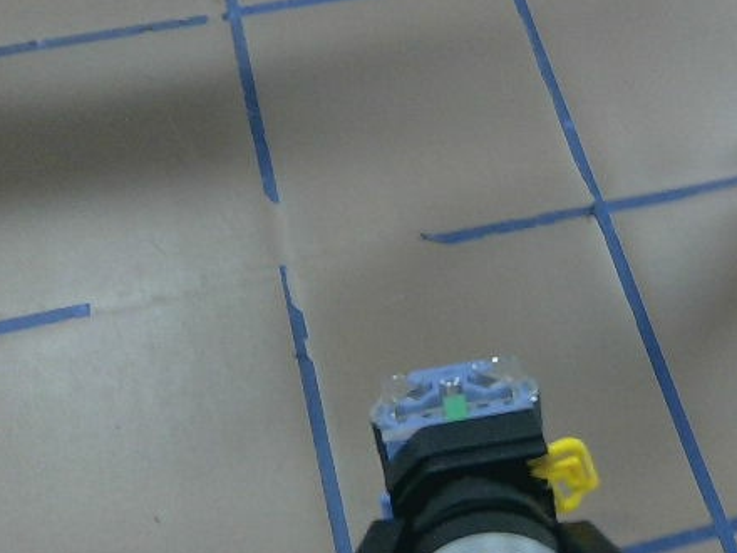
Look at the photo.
From the camera's point of view, which is nearer: point (716, 473) or point (191, 196)? Tell me briefly.
Closer: point (716, 473)
Say the depth of point (655, 0). Answer in a sentence.
Its depth is about 653 millimetres.
camera to point (347, 421) distance pls
Tell me briefly.
517 millimetres.
Calculate the distance from point (716, 473) to point (655, 0). Tell me briefly.
approx 402 millimetres
What's the z-distance of point (190, 490) from the camera? Answer in a sentence.
Its depth is about 504 millimetres.
What's the camera depth reading for point (144, 436)? Answer in a sentence.
It's 519 millimetres away.
Along the viewing direction, how far away is point (655, 429)? Tell me briefly.
Depth: 508 millimetres.
Measure how far point (144, 436) and point (655, 429) are from each other. Answer in a sentence.
I get 339 millimetres.
